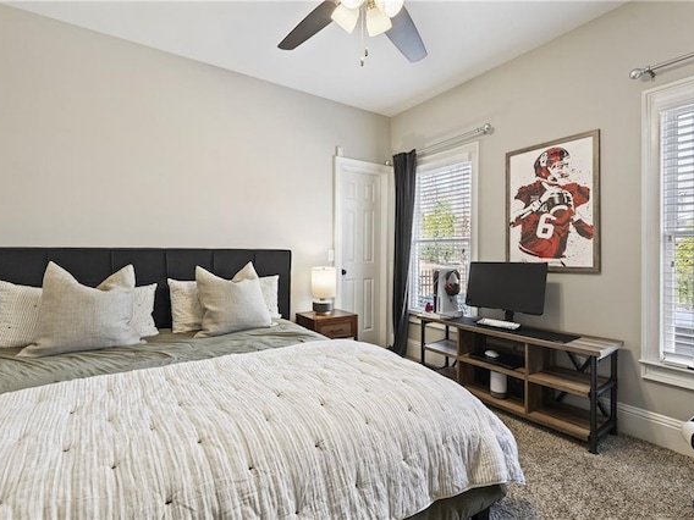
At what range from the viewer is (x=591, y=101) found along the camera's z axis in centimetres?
253

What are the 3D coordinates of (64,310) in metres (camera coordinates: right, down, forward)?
(-1.54, 0.28, 1.99)

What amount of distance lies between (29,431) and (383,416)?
108 cm

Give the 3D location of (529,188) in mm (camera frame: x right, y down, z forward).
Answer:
(1497, -585, 2900)

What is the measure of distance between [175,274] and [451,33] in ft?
9.37

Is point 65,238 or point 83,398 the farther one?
point 65,238

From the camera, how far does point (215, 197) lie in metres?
3.26

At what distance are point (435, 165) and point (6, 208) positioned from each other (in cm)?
356

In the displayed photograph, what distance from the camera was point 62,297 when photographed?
2014 millimetres

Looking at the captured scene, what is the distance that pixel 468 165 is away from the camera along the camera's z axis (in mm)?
3487

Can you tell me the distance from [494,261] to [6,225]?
3670 mm

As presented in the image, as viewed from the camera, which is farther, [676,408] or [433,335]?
[433,335]

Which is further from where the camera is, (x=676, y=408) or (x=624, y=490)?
(x=676, y=408)

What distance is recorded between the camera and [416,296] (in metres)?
4.09

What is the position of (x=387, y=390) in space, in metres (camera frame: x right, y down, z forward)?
(0.16, 0.52, 1.43)

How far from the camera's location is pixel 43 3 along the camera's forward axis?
2461 millimetres

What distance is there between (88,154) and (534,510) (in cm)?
360

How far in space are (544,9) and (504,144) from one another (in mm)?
979

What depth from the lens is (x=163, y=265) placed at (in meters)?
2.89

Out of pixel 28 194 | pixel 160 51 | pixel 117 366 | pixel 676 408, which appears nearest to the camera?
pixel 117 366

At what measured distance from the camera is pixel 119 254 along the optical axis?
2739 mm

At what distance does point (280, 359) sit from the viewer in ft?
5.90

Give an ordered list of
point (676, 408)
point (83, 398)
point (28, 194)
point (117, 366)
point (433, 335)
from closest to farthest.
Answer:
point (83, 398)
point (117, 366)
point (676, 408)
point (28, 194)
point (433, 335)
